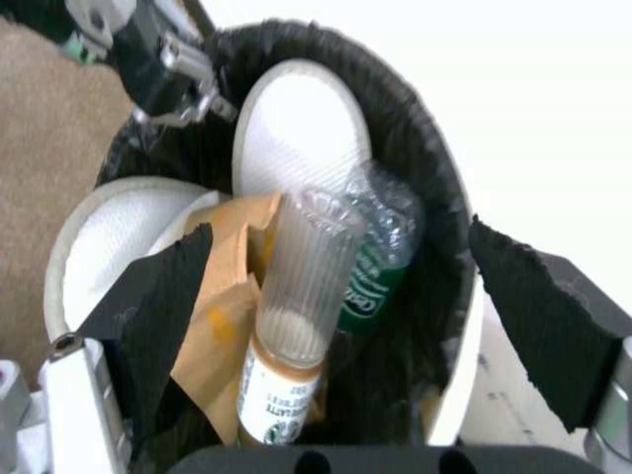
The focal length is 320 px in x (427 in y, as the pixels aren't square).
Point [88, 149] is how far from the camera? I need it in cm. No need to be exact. approximately 57 centimetres
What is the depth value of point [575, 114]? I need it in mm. approximately 252 millimetres
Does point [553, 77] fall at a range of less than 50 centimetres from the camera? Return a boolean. true
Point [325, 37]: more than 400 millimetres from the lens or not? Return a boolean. false
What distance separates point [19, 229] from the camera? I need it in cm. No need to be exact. approximately 51 centimetres
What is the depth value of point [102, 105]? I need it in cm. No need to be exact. approximately 60 centimetres
